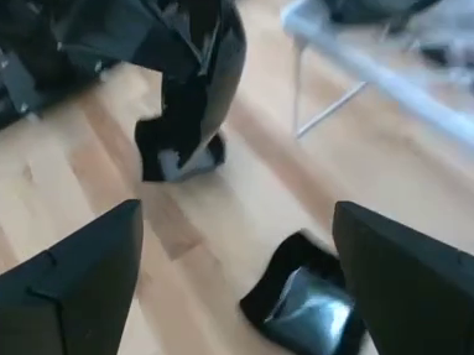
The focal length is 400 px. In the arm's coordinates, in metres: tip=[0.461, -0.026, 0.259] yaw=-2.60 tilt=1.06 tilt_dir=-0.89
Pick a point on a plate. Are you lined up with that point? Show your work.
Plate: at (307, 302)
Spot straight below the gripper: below the image
Offset right in the image ≈ 0.021 m
Offset up in the image ≈ 0.053 m
Image right, in the arm's axes = (cos(yaw), sin(yaw)) = (cos(-2.60), sin(-2.60)) = (-0.857, -0.516)
Image up, in the arm's axes = (-sin(yaw), cos(yaw)) = (0.516, -0.857)
Move = offset right × image right + offset up × image up = 0.021 × (-0.857, -0.516) + 0.053 × (0.516, -0.857) = (0.009, -0.056) m
Goal = tip + move = (0.461, -0.026) + (0.009, -0.056) = (0.470, -0.082) m
Distance to move = √(0.009² + (-0.056)²) = 0.057 m
Lined up (within 0.02 m)? 0.057 ≥ 0.02, so no
